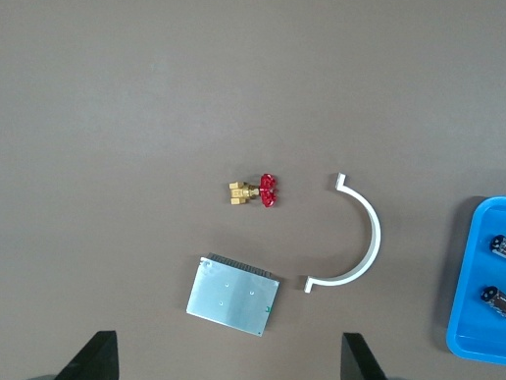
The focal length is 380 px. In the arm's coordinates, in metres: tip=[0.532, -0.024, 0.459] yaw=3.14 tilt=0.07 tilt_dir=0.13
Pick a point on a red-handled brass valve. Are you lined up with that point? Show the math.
Red-handled brass valve: pixel (255, 192)
Where the gripper would land: (267, 219)
Offset right in the picture: about -0.017 m
Offset up in the picture: about 0.046 m
Picture right, in the arm's axes = (cos(yaw), sin(yaw)) = (cos(3.14), sin(3.14)) = (-1.000, 0.002)
Picture up, in the arm's axes = (-sin(yaw), cos(yaw)) = (-0.002, -1.000)
Move = offset right * picture right + offset up * picture up = -0.017 * (-1.000, 0.002) + 0.046 * (-0.002, -1.000) = (0.017, -0.046) m
Goal = tip + move = (0.532, -0.024) + (0.017, -0.046) = (0.549, -0.070) m
Length of the move = sqrt(0.017^2 + (-0.046)^2) = 0.049 m
Lined up (within 0.02 m)? 0.049 >= 0.02, so no
